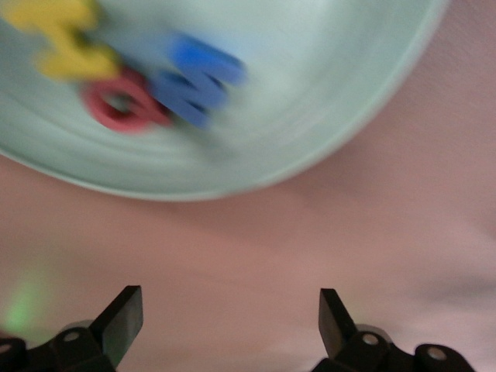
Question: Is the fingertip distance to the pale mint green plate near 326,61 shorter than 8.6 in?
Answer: yes

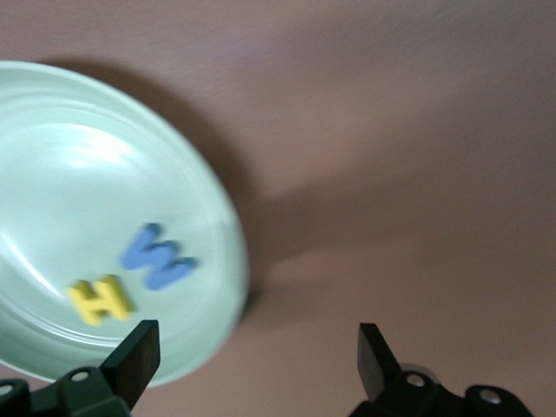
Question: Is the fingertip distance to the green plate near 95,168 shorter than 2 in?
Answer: no

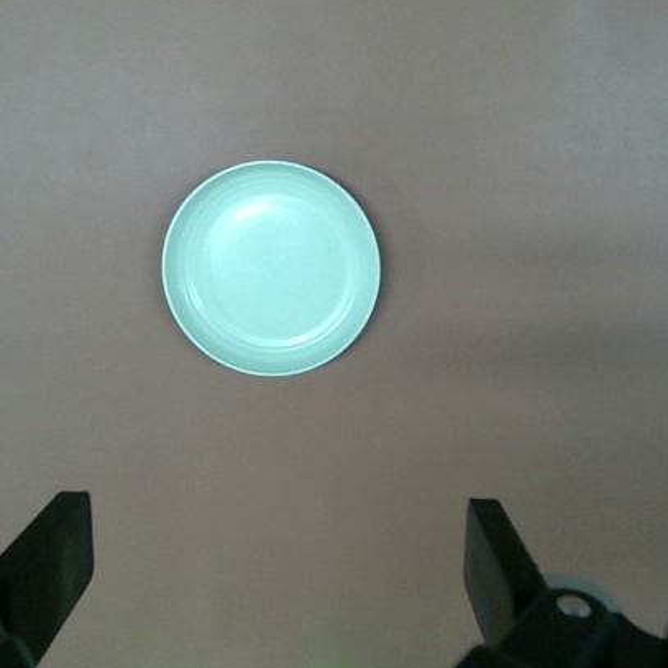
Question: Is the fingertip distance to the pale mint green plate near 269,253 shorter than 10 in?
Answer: no

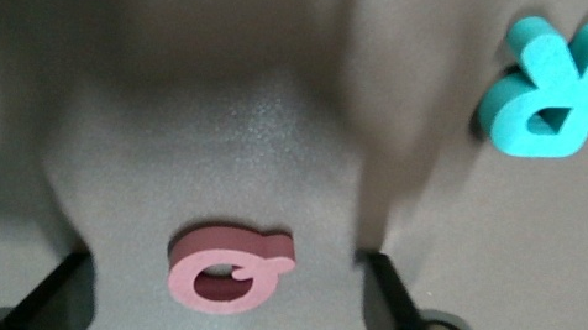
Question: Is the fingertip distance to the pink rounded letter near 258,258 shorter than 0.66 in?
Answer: no

